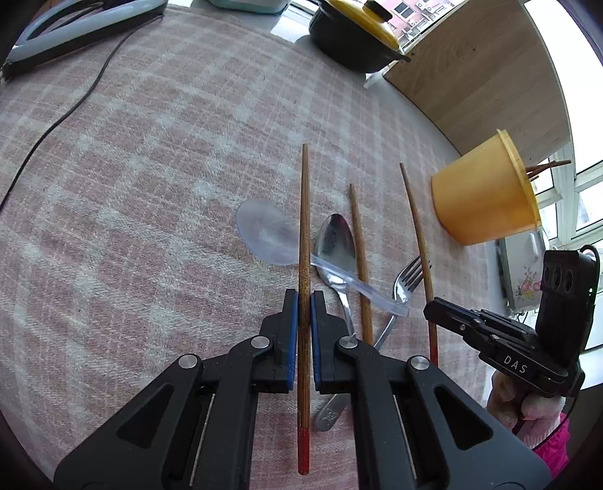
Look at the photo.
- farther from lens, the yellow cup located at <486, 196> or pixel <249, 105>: yellow cup located at <486, 196>
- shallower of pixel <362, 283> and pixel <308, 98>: pixel <362, 283>
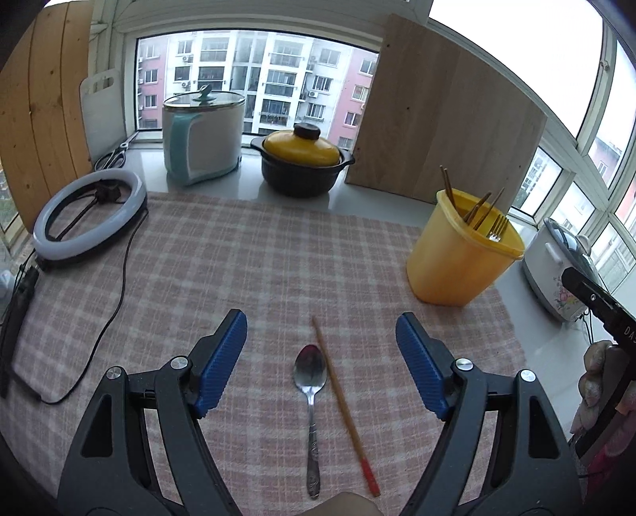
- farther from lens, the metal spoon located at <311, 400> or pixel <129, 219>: pixel <129, 219>
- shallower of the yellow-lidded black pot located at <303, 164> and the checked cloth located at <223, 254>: checked cloth
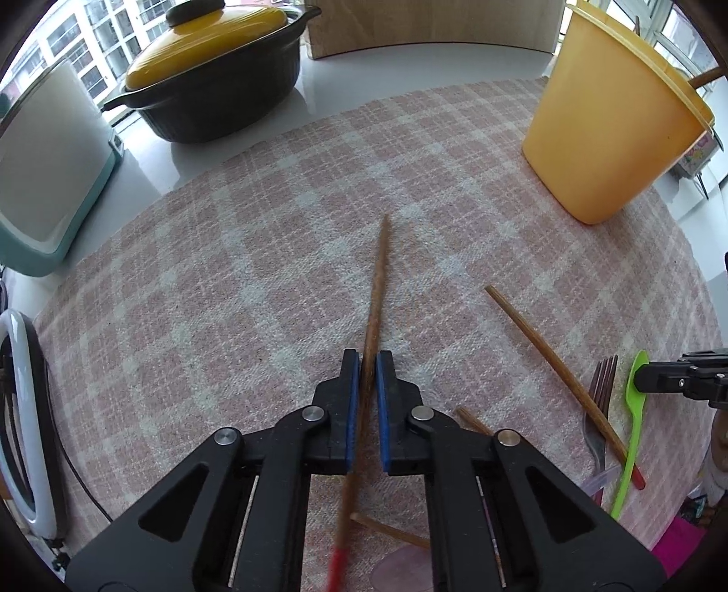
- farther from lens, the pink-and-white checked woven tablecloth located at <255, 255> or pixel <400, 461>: pink-and-white checked woven tablecloth located at <255, 255>
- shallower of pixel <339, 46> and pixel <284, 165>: pixel <284, 165>
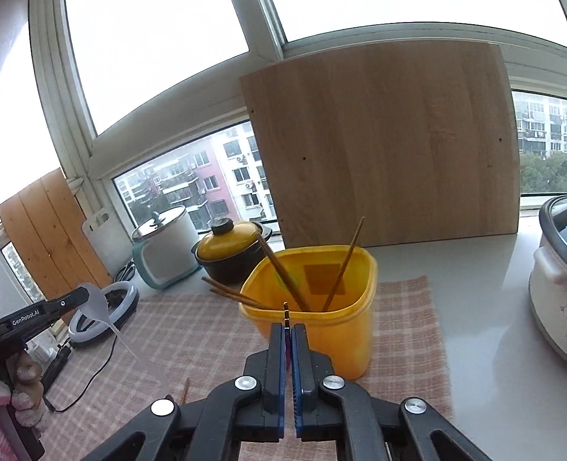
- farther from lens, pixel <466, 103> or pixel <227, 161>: pixel <227, 161>
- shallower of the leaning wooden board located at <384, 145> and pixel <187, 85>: leaning wooden board located at <384, 145>
